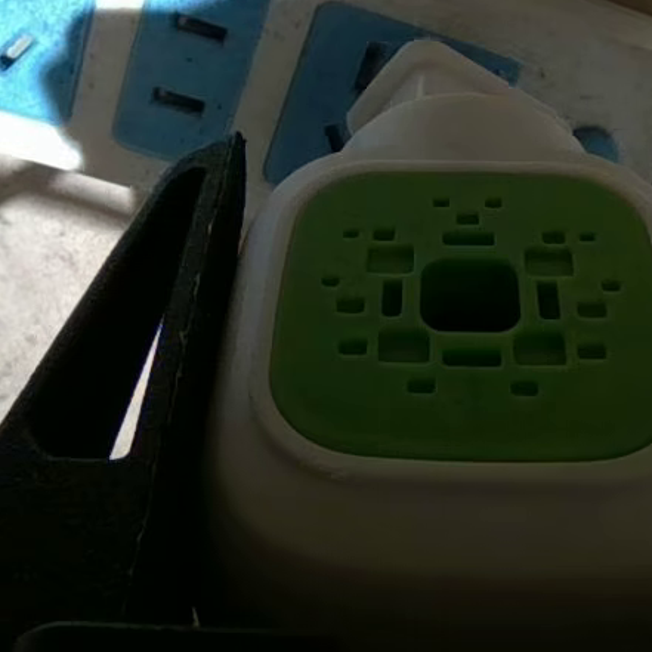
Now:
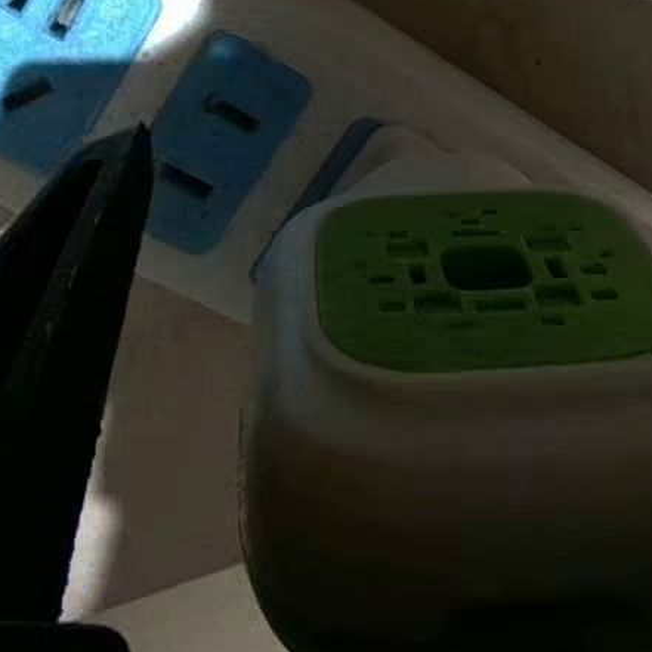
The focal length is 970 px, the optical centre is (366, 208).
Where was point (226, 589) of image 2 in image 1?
hidden
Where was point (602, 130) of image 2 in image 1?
out of view
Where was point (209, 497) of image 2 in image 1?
hidden
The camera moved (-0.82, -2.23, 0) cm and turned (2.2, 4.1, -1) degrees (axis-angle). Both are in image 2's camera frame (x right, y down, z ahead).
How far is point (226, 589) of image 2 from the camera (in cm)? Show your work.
In image 1: hidden, so can't triangulate
Estimated depth ≈ 24.1 cm
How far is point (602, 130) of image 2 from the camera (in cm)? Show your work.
In image 1: out of view, so can't triangulate
Estimated depth ≈ 18.9 cm
